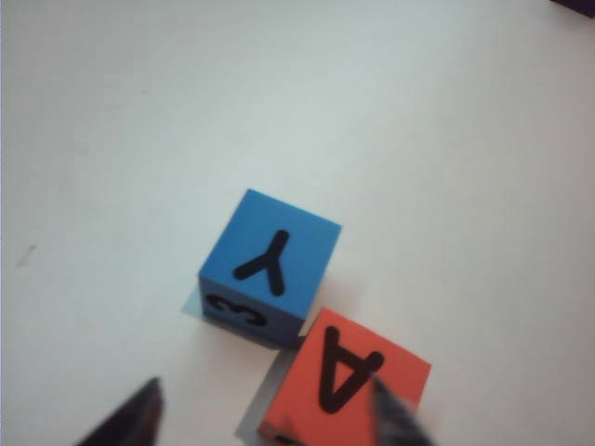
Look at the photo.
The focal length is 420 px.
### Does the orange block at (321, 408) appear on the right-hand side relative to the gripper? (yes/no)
yes

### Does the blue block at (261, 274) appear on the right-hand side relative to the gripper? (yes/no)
no

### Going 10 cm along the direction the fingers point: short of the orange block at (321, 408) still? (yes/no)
no

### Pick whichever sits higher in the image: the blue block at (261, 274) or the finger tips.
the blue block at (261, 274)

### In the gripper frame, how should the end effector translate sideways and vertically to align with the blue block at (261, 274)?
left 0.011 m, then down 0.028 m

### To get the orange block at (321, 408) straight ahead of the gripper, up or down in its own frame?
down

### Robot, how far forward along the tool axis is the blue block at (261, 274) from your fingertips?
0.084 m

